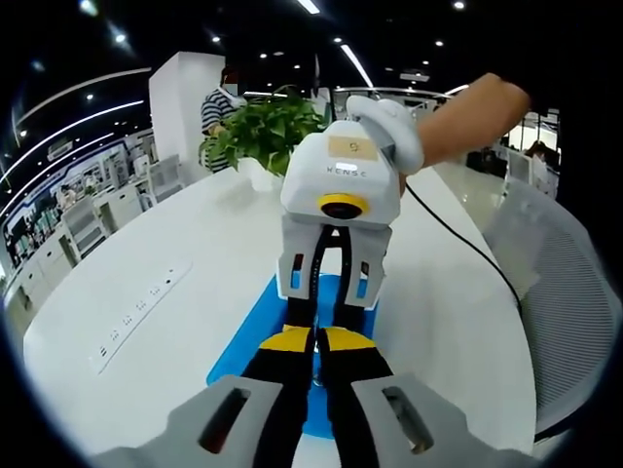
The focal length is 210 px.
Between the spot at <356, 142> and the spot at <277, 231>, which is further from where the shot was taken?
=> The spot at <277, 231>.
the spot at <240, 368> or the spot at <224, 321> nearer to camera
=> The spot at <240, 368>.
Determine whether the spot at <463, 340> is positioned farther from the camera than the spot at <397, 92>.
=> No.
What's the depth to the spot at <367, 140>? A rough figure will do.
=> About 99 mm.
